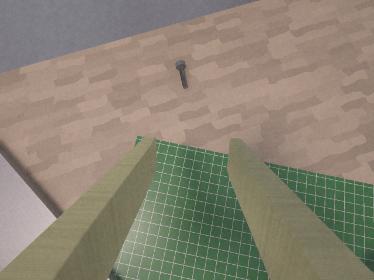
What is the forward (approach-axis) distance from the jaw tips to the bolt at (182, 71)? 0.122 metres.
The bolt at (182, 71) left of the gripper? Yes.
